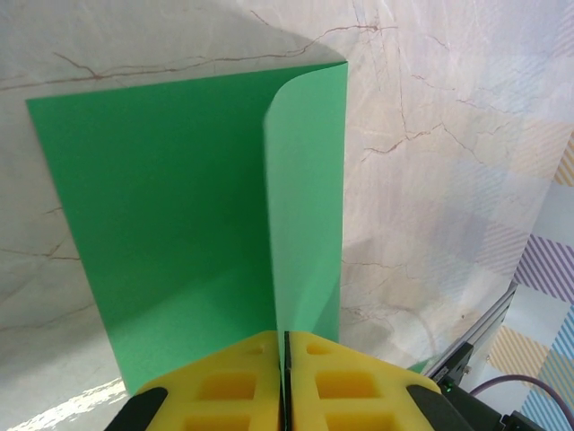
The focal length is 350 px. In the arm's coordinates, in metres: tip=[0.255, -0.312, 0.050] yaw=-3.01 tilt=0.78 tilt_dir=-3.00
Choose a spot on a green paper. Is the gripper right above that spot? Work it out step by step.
Green paper: at (162, 175)
Going straight down, the gripper lands at: (214, 295)
Gap right in the image ≈ -0.011 m
Gap up in the image ≈ 0.044 m
Image right, in the arm's axes = (cos(yaw), sin(yaw)) = (cos(-3.01), sin(-3.01)) = (-0.991, -0.131)
Image up, in the arm's axes = (-sin(yaw), cos(yaw)) = (0.131, -0.991)
Move = gap right · image right + gap up · image up = -0.011 · (-0.991, -0.131) + 0.044 · (0.131, -0.991) = (0.017, -0.042) m
Goal = tip + move = (0.255, -0.312) + (0.017, -0.042) = (0.272, -0.354) m
Distance to move = √(0.017² + (-0.042)²) = 0.045 m
Lined up (within 0.02 m)? 0.045 ≥ 0.02, so no
